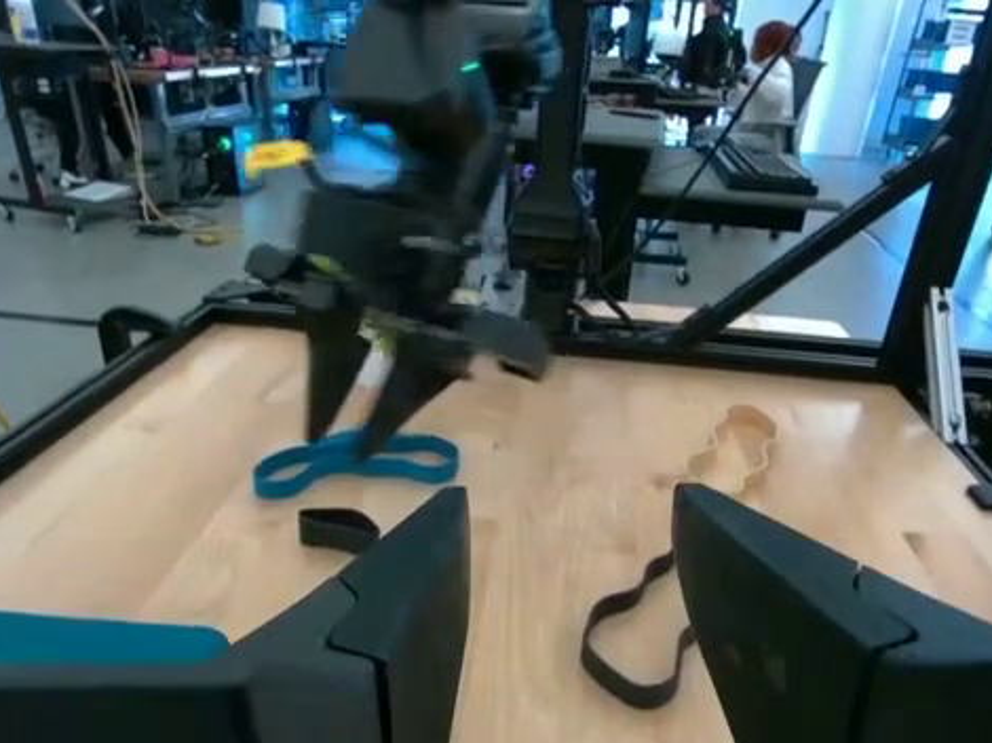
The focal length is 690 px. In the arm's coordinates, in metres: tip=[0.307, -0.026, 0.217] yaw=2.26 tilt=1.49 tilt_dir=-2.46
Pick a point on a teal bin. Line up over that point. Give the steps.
Teal bin: pixel (24, 636)
Where the gripper would land: below the image
Error right in the image ~ -0.201 m
Error up in the image ~ 0.123 m
Image right, in the arm's axes = (cos(yaw), sin(yaw)) = (cos(2.26), sin(2.26)) = (-0.636, 0.772)
Image up, in the arm's axes = (-sin(yaw), cos(yaw)) = (-0.772, -0.636)
Move = error right * image right + error up * image up = -0.201 * (-0.636, 0.772) + 0.123 * (-0.772, -0.636) = (0.033, -0.233) m
New position = tip + move = (0.307, -0.026) + (0.033, -0.233) = (0.340, -0.259) m
Distance to move = sqrt(0.033**2 + (-0.233)**2) = 0.235 m
Lined up before the move (within 0.02 m)? 0.235 >= 0.02, so no
